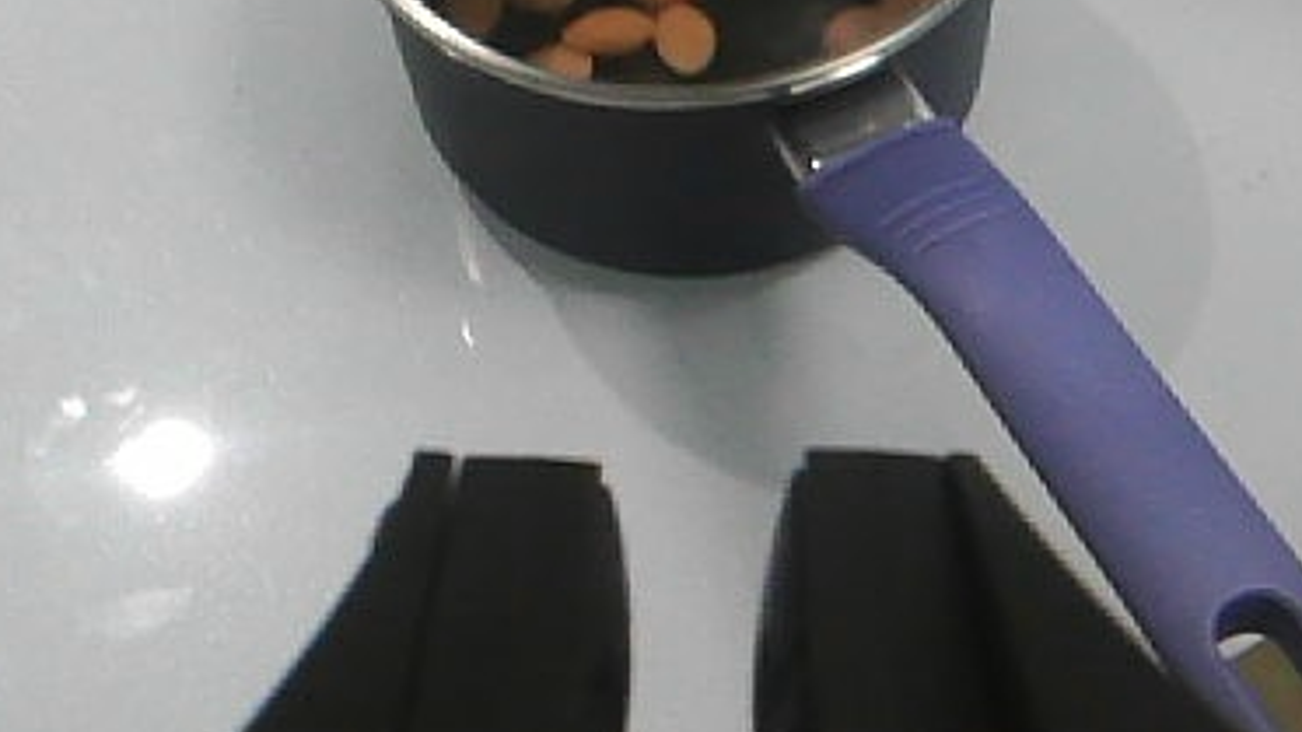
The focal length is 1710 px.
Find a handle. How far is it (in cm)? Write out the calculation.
Location: (1156, 506)
Opposite edges: (1065, 514), (1189, 417)
Size in pixels = sqrt((1189 - 1065)**2 + (514 - 417)**2) = 157 px
Actual size ~ 2.8 cm
Distance from the camera = focal length * actual size / size in pixels = 1710 * 2.8 / 157 = 30.5 cm
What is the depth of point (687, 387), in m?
0.426
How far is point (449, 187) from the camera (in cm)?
46.4
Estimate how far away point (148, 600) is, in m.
0.403
